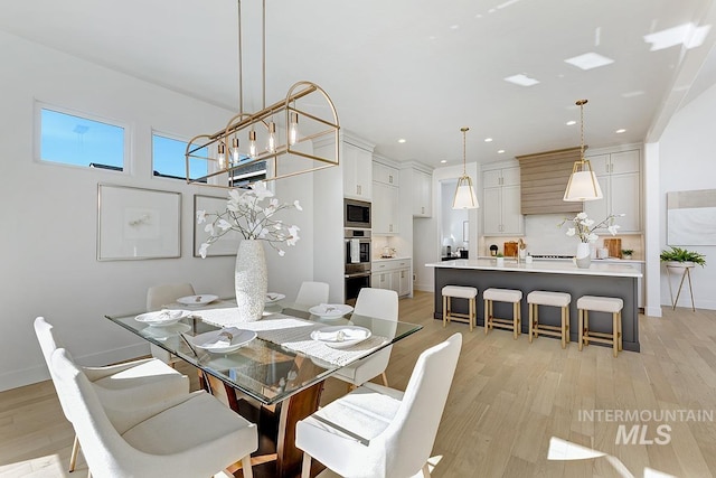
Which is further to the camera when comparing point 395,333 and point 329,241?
point 329,241

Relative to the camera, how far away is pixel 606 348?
3.50 meters

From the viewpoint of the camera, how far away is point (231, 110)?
4.07 m

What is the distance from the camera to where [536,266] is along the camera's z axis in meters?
4.05

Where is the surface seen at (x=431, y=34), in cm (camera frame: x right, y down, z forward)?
(58, -163, 251)

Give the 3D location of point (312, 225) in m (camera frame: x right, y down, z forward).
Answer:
(-0.71, -0.21, 4.97)

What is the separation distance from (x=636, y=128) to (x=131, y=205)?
666 centimetres

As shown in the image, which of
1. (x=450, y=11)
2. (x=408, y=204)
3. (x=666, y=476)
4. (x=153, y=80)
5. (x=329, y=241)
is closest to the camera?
(x=666, y=476)

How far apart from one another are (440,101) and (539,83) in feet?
3.35

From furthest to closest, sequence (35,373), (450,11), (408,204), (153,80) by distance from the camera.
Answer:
(408,204), (153,80), (35,373), (450,11)

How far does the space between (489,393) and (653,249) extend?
429 cm

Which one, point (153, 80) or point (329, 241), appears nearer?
point (153, 80)

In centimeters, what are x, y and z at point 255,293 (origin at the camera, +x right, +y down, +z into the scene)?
(-65, 35, 201)

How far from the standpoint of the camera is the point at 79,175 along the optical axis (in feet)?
9.73

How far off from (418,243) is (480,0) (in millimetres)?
5404

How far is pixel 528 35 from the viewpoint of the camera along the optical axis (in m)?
2.52

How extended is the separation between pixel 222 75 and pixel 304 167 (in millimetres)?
1782

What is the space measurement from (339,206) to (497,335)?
9.06 ft

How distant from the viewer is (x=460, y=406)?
91.4 inches

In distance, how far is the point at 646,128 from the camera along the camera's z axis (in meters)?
4.60

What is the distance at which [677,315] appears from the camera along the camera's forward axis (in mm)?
4824

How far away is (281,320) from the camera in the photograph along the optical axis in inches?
80.3

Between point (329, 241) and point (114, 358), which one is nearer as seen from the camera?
point (114, 358)
